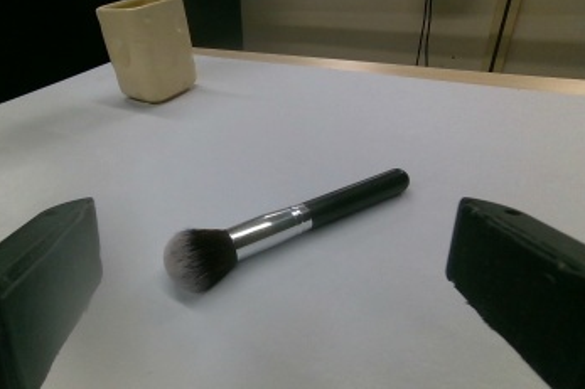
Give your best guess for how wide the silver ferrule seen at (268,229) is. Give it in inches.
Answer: It measures about 0.7 in.
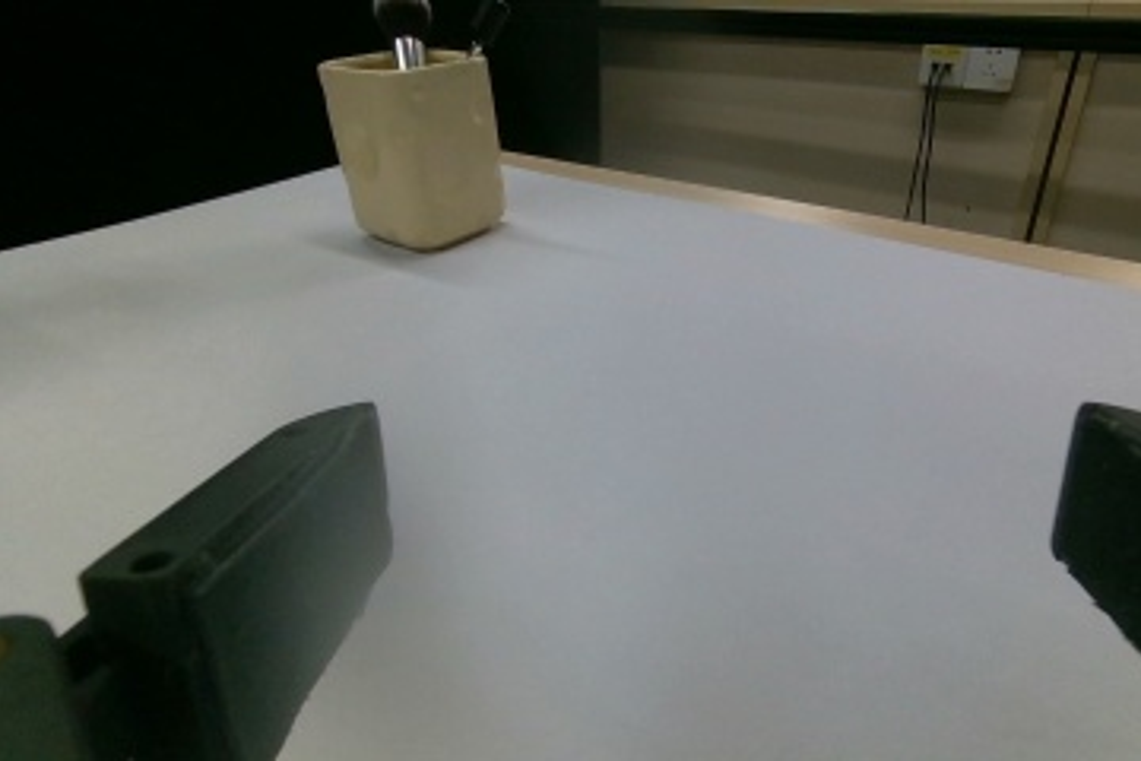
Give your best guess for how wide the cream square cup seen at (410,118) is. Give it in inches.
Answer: It measures about 3.8 in.
